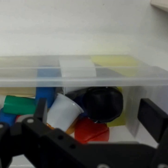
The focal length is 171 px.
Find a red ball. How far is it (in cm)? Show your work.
Pixel: (91, 130)
Edges: (74, 130), (109, 130)
Apparent size = 109 - 74 = 35 px
Actual size ≈ 5.7 cm
Depth = focal length × actual size / apparent size = 171 × 5.7 / 35 = 27.8 cm
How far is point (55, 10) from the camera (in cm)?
21.4
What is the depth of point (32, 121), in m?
0.114
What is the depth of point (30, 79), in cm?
14.0
